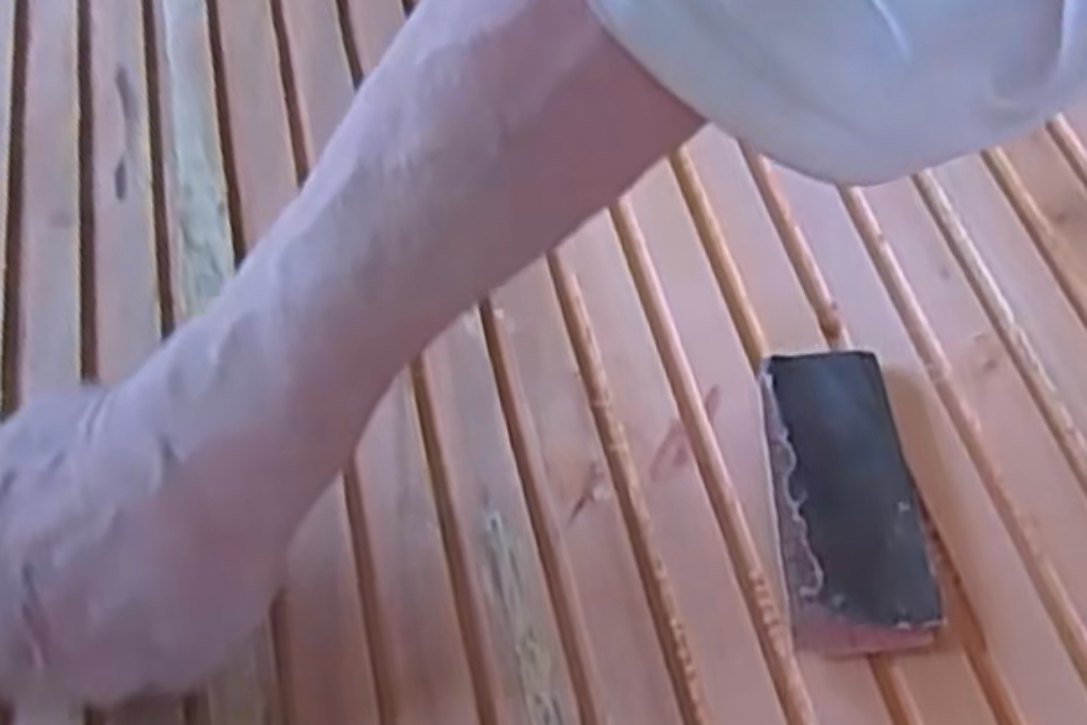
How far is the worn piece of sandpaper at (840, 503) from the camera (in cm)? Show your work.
Edge pixels: (831, 351), (871, 656)
Real size ≈ 10.8 cm
Size in pixels = √((871 − 831)² + (656 − 351)²) = 308 px
Focal length ≈ 1280 px
Distance = focal length × real size / size in pixels = 1280 × 10.8 / 308 = 44.9 cm
